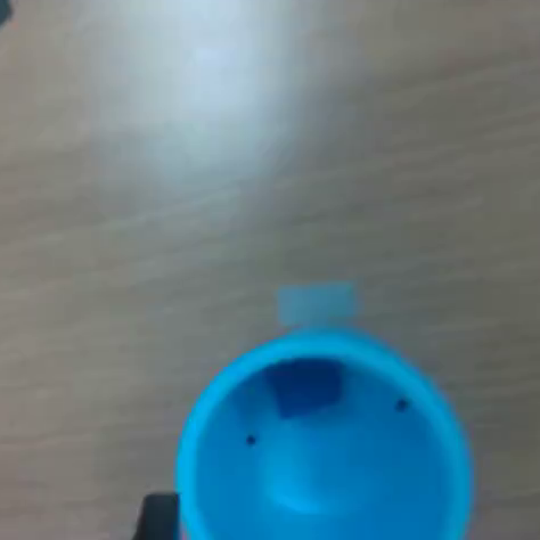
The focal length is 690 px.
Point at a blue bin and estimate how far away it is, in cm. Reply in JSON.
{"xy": [321, 438], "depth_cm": 30.8}
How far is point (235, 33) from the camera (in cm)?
30.0
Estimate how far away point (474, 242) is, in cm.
29.3
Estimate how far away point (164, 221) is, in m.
0.314
